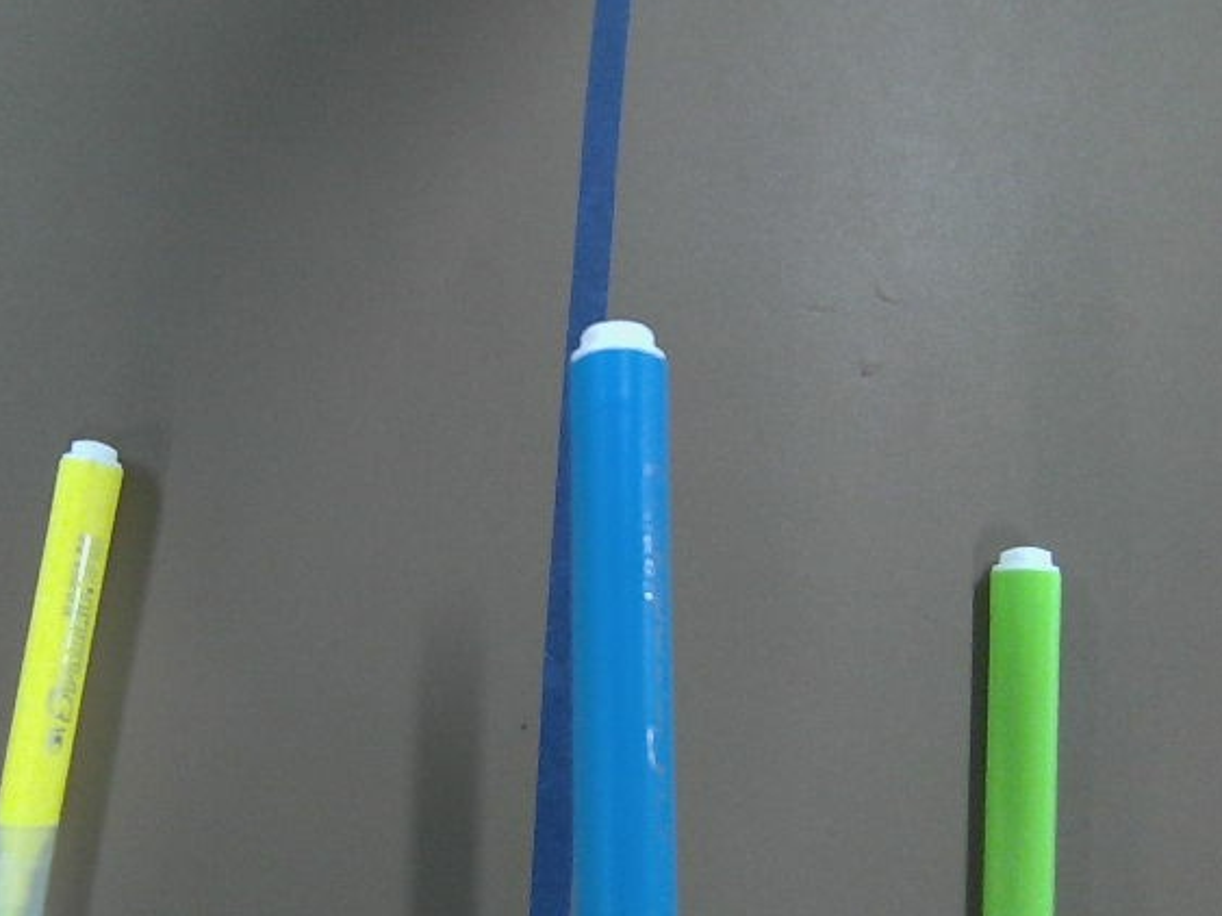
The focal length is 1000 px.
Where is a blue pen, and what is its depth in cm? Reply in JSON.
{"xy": [617, 680], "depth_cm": 14.6}
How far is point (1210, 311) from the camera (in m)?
0.261
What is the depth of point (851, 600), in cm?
25.4
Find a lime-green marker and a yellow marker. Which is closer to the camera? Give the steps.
Lime-green marker: pixel (1025, 767), depth ≈ 23.3 cm
Yellow marker: pixel (55, 656), depth ≈ 25.6 cm
Comparison: 23.3 < 25.6
Answer: lime-green marker
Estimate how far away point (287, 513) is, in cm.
27.0
